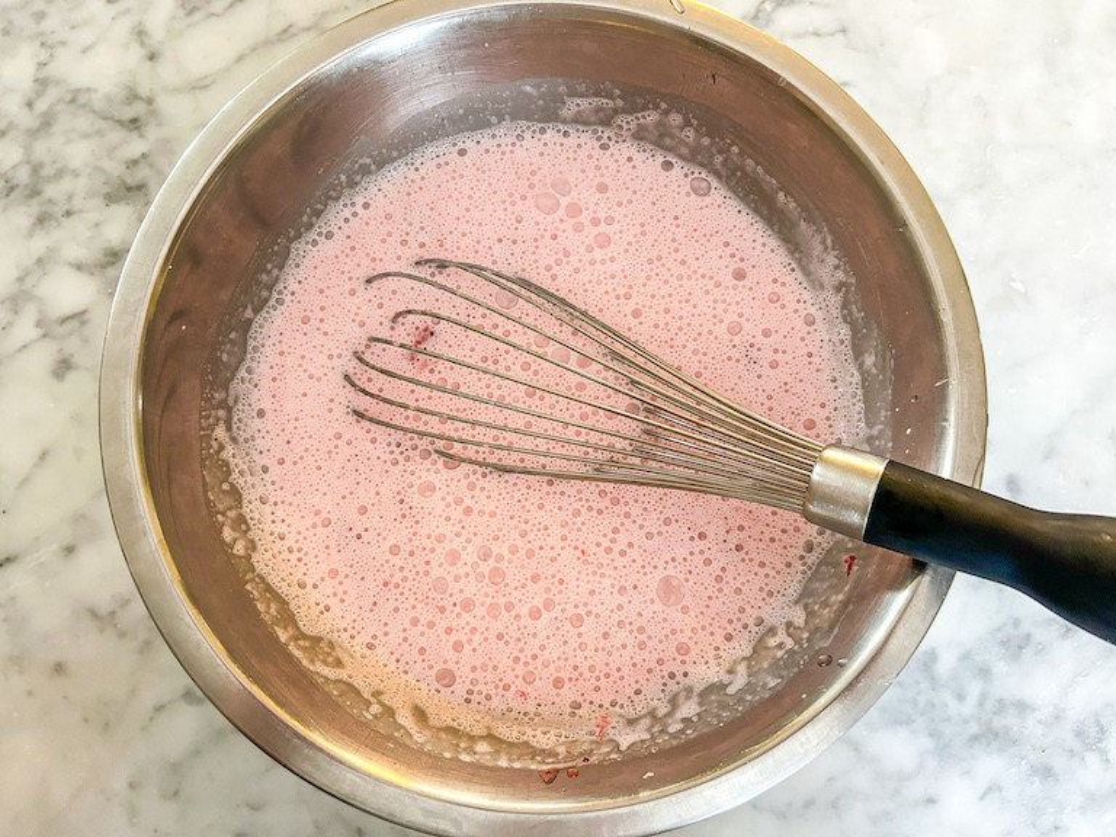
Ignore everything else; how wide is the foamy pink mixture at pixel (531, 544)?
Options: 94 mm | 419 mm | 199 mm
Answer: 199 mm
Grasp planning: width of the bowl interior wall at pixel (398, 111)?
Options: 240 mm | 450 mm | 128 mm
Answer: 240 mm
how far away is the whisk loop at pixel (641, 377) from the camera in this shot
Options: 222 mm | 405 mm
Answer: 405 mm
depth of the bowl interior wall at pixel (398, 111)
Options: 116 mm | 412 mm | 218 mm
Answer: 412 mm
